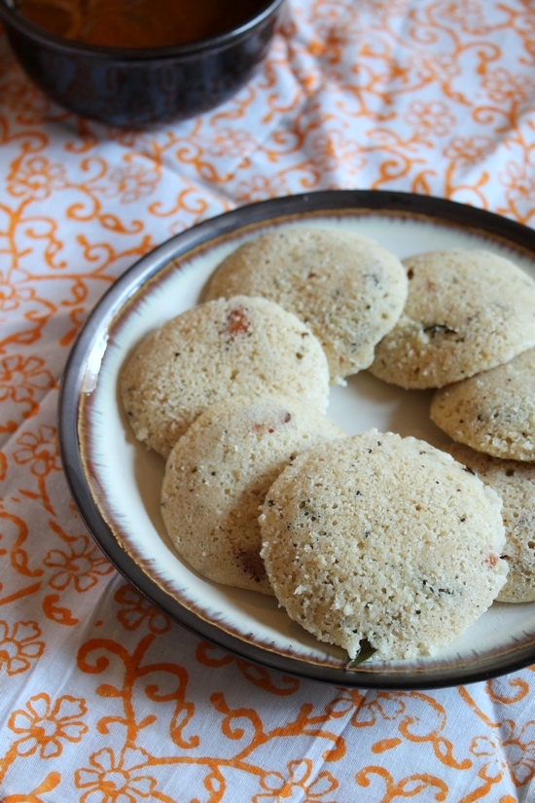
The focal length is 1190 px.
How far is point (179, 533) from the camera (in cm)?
39.7
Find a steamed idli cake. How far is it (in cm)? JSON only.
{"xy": [383, 545], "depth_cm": 36.8}
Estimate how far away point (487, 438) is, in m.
0.401
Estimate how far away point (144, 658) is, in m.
0.393
